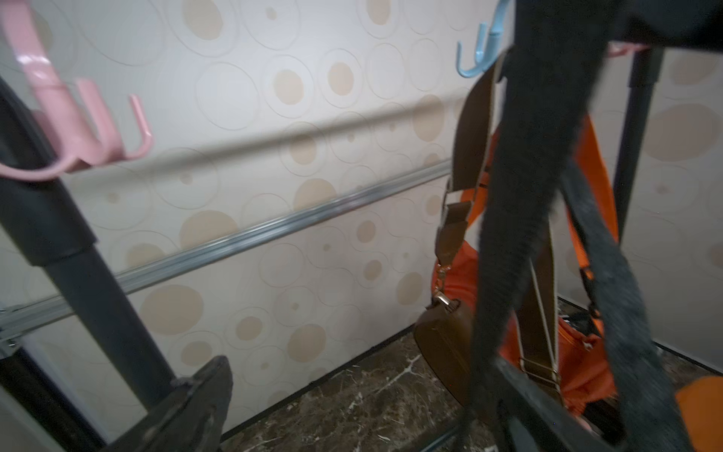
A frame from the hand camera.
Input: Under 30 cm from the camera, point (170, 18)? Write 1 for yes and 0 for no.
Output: 0
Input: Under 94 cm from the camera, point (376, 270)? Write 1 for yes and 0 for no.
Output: 1
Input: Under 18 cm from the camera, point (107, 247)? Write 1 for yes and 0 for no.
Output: 0
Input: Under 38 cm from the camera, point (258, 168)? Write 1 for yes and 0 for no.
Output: 0
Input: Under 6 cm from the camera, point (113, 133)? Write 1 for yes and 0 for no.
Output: 0
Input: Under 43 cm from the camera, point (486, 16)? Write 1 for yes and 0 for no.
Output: 0
